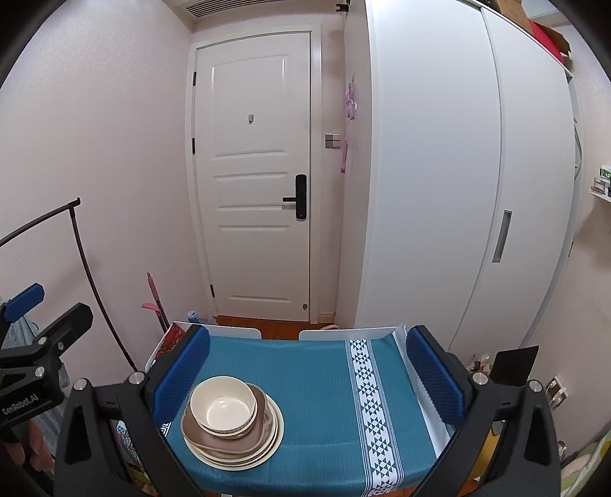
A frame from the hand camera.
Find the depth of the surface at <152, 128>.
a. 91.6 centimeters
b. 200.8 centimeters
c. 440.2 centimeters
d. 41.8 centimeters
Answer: a.
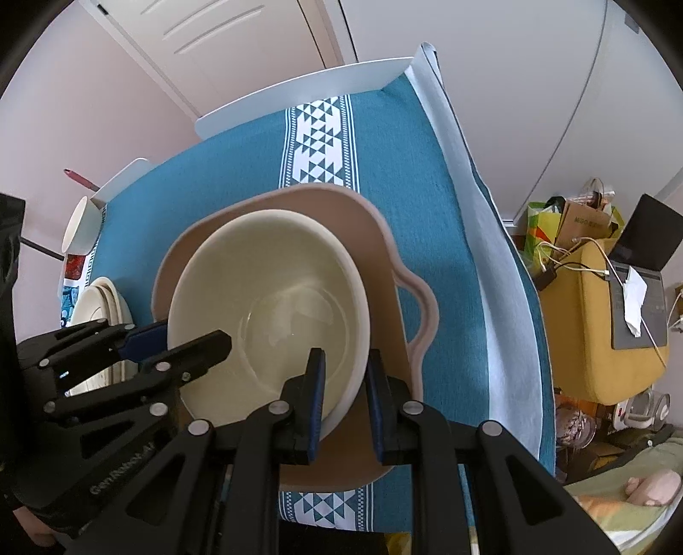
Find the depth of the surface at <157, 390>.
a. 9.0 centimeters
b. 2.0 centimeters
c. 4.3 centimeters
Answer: a.
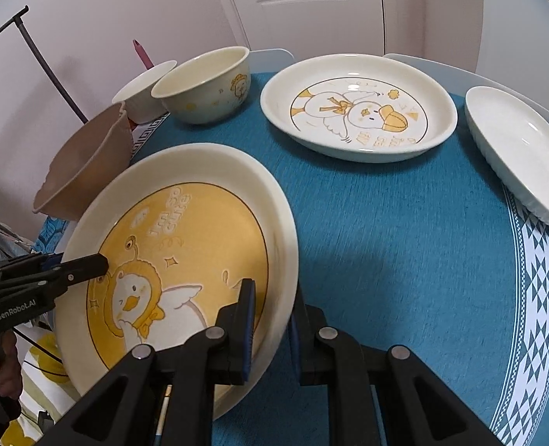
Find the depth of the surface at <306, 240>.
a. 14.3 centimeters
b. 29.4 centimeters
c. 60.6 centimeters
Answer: a.
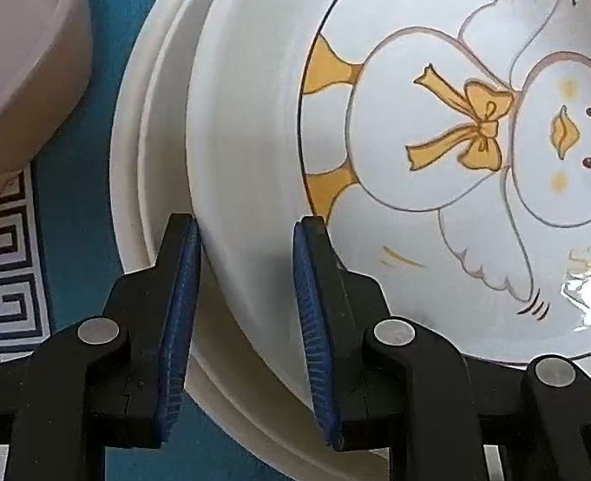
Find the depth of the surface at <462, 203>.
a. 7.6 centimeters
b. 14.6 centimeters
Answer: b.
